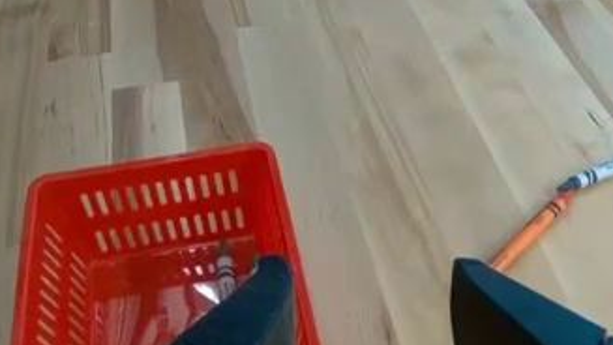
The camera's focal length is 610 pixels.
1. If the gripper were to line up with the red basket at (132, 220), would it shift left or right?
For the red basket at (132, 220), it's left.
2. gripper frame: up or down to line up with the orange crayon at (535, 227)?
The gripper should go down.
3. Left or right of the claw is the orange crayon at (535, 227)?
Easy: right.
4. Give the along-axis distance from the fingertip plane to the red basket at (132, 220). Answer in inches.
About 7.0 in along the axis.
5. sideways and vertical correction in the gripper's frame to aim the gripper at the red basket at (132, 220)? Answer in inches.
The gripper should go 4.2 in left and 2.7 in down.
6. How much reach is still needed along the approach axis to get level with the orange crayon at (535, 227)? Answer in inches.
About 7.9 in.
